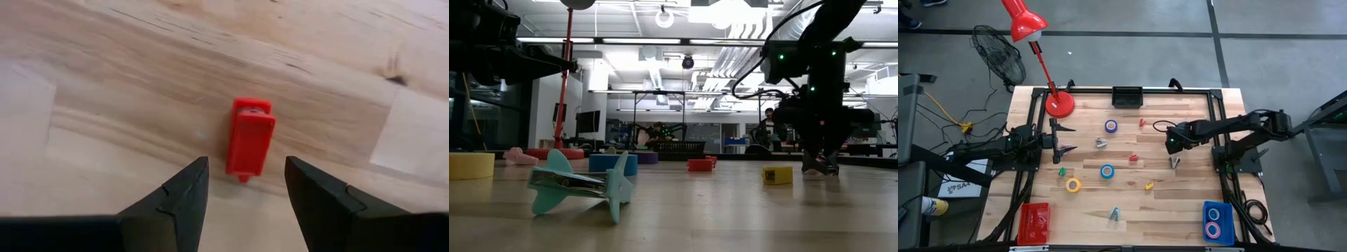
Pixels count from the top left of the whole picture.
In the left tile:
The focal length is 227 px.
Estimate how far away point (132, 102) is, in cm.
11.9
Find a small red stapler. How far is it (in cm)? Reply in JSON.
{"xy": [248, 137], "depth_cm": 11.3}
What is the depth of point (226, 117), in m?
0.125
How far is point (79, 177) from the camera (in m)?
0.122
